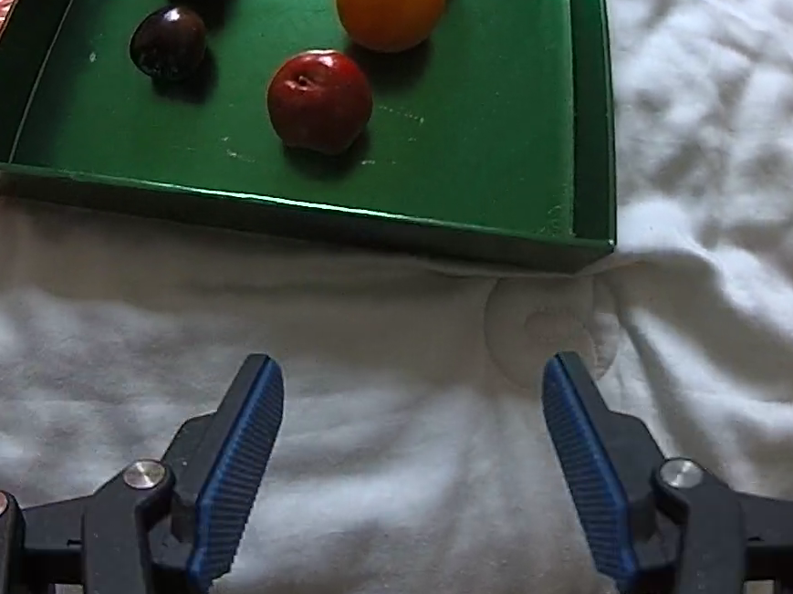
Measured across, the red fruit at (319, 94) comes to 3.3cm.
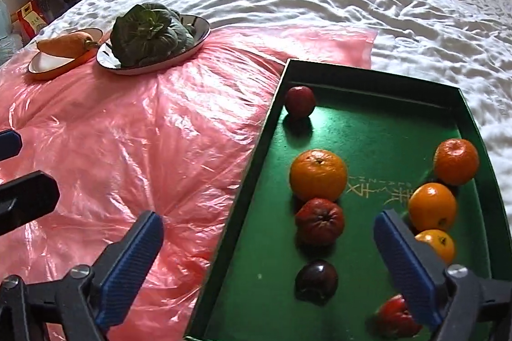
Measured across, the apple at (300, 99) comes to 3.2cm.
